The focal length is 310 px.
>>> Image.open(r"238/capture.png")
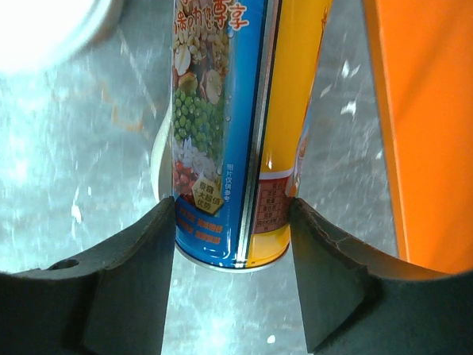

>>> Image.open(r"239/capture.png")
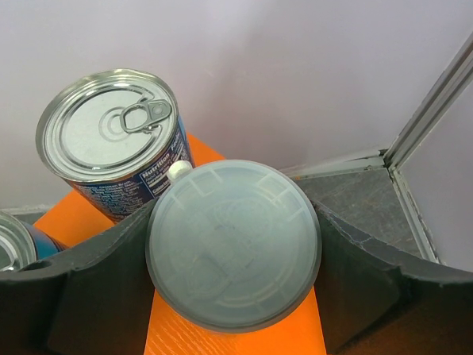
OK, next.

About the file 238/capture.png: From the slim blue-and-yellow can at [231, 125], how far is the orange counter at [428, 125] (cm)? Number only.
16.2
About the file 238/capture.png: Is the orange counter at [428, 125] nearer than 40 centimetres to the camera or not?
Yep
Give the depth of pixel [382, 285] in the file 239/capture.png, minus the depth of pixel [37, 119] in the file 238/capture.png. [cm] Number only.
-8.3
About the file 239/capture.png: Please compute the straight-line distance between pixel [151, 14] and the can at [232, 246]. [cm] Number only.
30.3
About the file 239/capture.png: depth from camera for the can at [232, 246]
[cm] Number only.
11.4
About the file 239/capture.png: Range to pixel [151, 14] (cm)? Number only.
32.5
